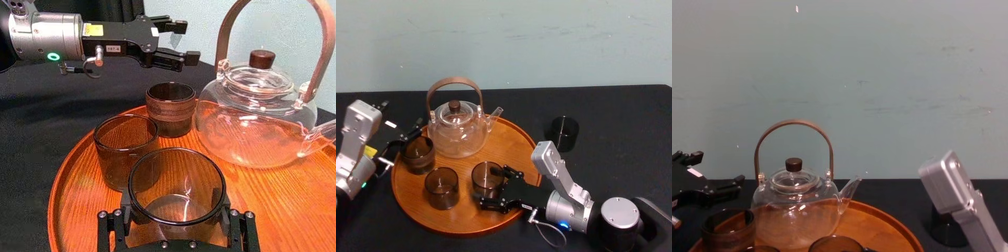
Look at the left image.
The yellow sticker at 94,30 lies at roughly 0.278 metres from the camera.
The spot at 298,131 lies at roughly 0.226 metres from the camera.
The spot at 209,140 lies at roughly 0.262 metres from the camera.
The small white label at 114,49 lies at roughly 0.281 metres from the camera.
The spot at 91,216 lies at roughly 0.202 metres from the camera.
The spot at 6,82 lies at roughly 0.519 metres from the camera.
